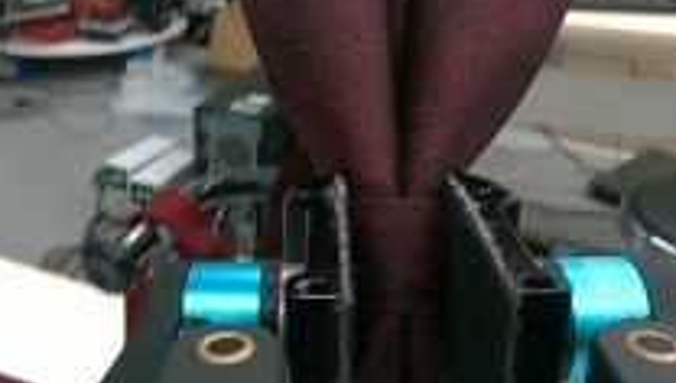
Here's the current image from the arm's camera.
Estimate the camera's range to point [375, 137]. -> It's roughly 9.7 cm from the lens.
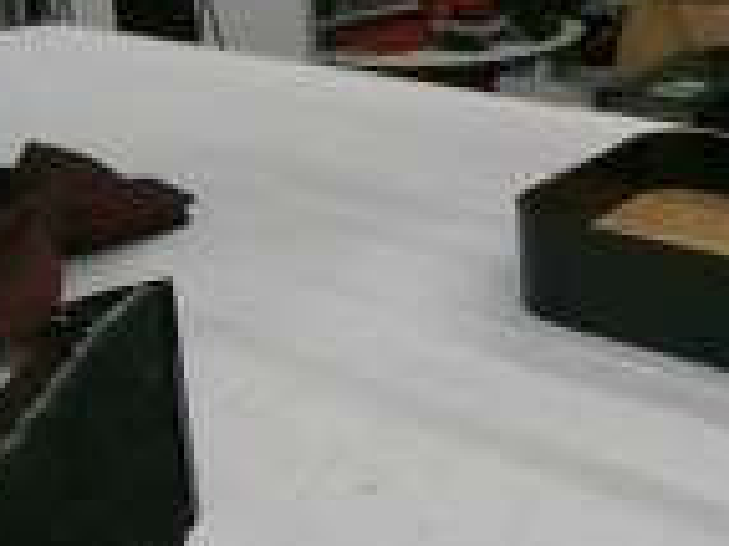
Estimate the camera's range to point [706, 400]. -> It's roughly 25.7 cm from the lens.
